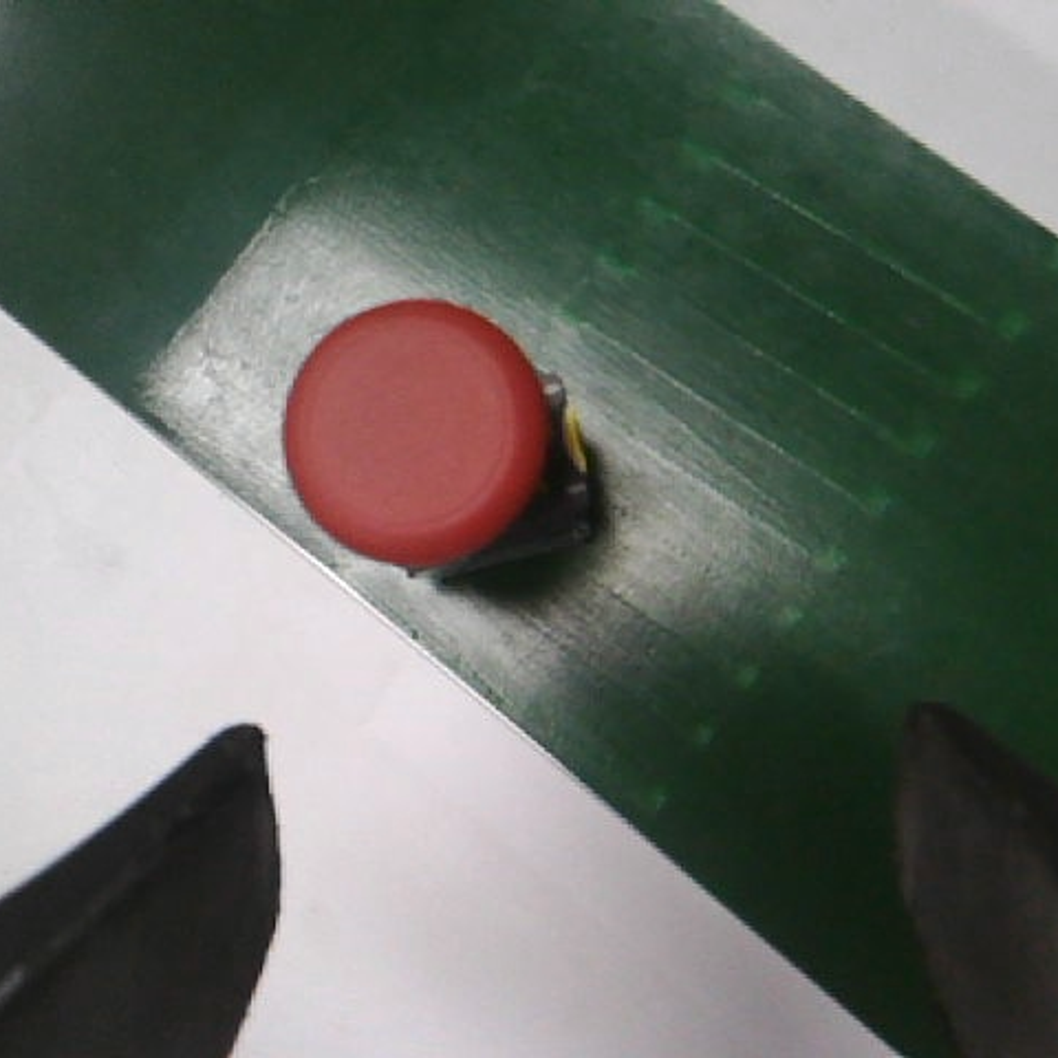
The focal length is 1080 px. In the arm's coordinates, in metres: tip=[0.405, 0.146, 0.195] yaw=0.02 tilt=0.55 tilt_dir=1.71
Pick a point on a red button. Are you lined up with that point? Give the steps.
Red button: at (417, 406)
Going straight down, the gripper lands at: (644, 759)
Error right in the image ≈ -0.024 m
Error up in the image ≈ 0.049 m
Image right, in the arm's axes = (cos(yaw), sin(yaw)) = (cos(0.02), sin(0.02)) = (1.000, 0.020)
Image up, in the arm's axes = (-sin(yaw), cos(yaw)) = (-0.020, 1.000)
Move = error right × image right + error up × image up = -0.024 × (1.000, 0.020) + 0.049 × (-0.020, 1.000) = (-0.025, 0.049) m
Target = tip + move = (0.405, 0.146) + (-0.025, 0.049) = (0.380, 0.195) m
Distance to move = √((-0.025)² + 0.049²) = 0.055 m
Lined up (within 0.02 m)? 0.055 ≥ 0.02, so no
